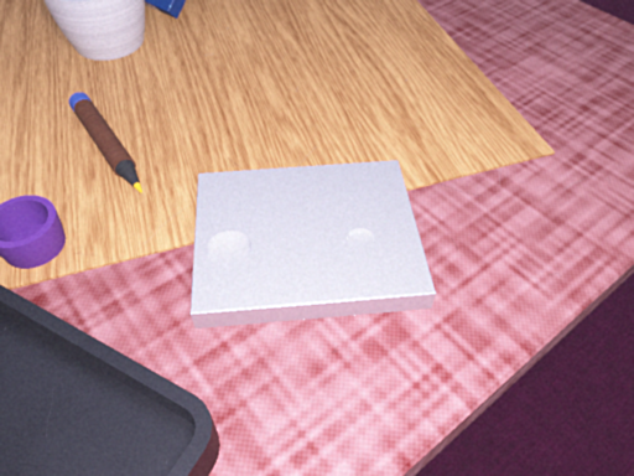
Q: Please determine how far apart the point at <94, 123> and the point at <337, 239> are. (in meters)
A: 0.166 metres.
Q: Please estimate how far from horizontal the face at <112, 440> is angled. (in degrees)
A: 0°.
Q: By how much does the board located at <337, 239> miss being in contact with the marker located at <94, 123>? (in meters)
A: 0.031 metres.
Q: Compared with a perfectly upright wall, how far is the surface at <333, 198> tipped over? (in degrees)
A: 90°.
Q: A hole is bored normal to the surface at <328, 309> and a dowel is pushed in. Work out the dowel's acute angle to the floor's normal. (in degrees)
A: 90°.
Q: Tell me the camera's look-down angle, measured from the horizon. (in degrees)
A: 51°.
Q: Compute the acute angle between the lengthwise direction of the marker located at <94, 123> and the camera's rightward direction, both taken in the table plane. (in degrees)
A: 55°.
